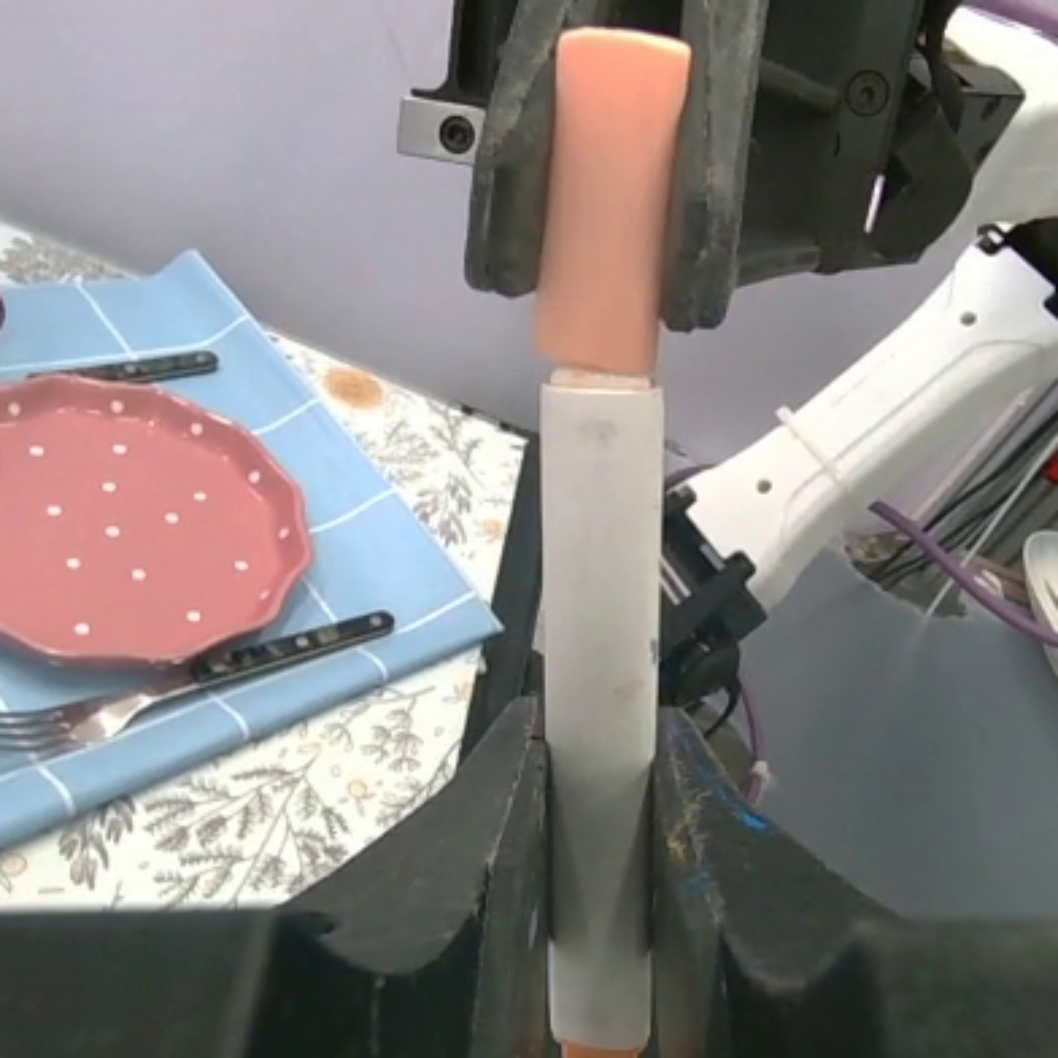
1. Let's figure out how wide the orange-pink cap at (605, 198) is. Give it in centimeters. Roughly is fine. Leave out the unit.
1
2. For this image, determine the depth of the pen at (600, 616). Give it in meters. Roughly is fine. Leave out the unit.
0.11
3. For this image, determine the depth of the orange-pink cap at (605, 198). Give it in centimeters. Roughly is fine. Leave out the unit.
10
